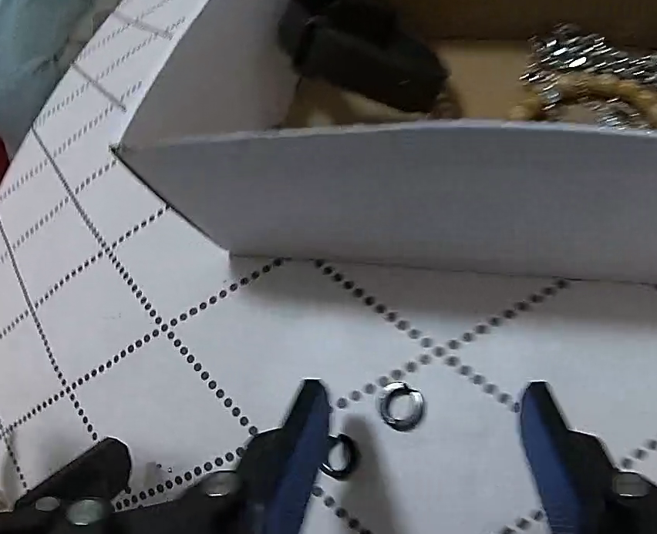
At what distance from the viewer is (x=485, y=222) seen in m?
0.114

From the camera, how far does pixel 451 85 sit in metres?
0.180

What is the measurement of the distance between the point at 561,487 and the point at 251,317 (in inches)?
4.69

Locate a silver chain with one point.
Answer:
[598,60]

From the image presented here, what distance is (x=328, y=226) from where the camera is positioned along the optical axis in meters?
0.138

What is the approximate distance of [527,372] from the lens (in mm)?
127

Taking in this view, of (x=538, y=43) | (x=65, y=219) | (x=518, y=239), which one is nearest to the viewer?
(x=518, y=239)

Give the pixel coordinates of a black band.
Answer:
[366,52]

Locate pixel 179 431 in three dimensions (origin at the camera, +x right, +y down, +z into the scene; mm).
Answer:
(-56, 58, 159)

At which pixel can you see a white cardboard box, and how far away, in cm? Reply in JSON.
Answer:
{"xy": [474, 203], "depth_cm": 10.7}

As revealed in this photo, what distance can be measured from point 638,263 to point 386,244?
0.244ft

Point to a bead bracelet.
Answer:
[590,106]

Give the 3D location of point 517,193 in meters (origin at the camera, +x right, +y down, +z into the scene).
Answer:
(0.041, -0.017, 0.099)

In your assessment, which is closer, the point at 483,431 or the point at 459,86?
the point at 483,431

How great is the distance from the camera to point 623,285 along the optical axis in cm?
12.6

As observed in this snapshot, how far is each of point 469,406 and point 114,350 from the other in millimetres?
143

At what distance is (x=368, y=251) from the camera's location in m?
0.149

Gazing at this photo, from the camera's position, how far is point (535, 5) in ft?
0.530

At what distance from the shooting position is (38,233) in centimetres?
24.6

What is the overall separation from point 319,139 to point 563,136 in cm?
4.9

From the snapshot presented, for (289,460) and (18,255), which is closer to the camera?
(289,460)
